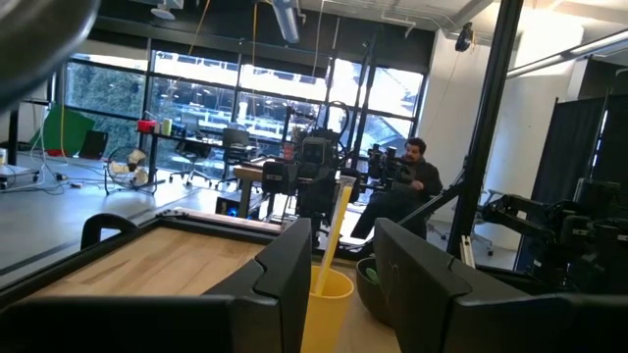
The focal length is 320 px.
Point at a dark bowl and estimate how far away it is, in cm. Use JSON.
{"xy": [369, 289], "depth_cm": 49.4}
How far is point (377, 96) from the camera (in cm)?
459.7
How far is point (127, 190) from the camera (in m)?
4.049
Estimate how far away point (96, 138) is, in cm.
458.3
